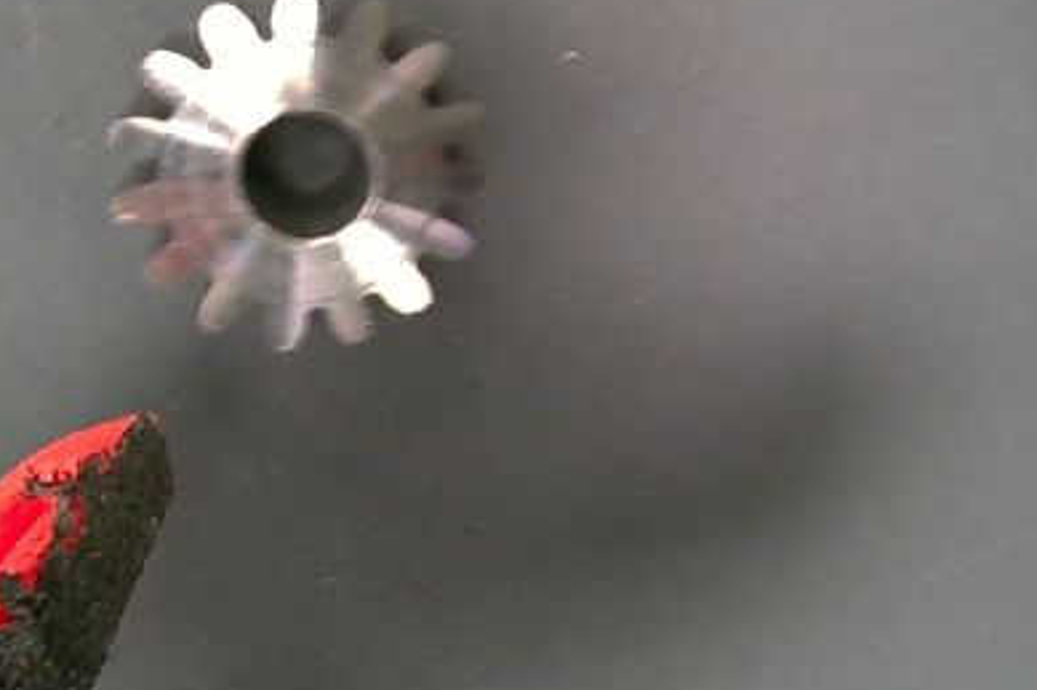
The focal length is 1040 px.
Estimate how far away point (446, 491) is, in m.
0.166
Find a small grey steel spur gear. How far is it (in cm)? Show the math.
Location: (307, 177)
Endpoints: (154, 159), (457, 178)
Span in pixels = sqrt((457 - 154)**2 + (178 - 159)**2) = 304 px
True span ~ 3.6 cm
Distance = focal length * true span / span in pixels = 1040 * 3.6 / 304 = 12.3 cm
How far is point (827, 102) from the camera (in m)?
0.166
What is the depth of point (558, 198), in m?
0.158
